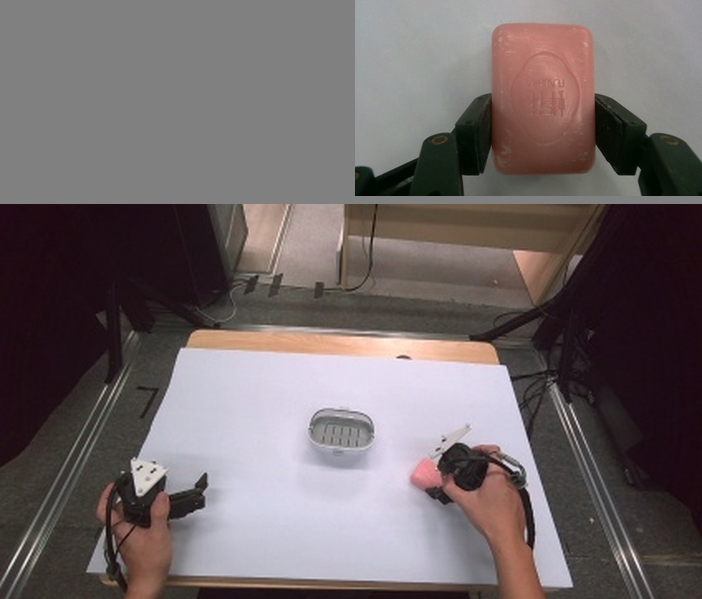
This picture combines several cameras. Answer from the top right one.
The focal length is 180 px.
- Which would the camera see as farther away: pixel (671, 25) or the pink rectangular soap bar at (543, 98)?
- Pixel (671, 25)
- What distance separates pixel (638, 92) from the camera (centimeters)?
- 11.2 cm
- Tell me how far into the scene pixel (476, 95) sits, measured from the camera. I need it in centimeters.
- 11.1 cm
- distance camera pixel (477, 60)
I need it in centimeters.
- 11.3 cm
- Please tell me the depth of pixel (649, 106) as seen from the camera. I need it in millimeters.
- 112 mm
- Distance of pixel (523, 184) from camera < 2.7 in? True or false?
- False
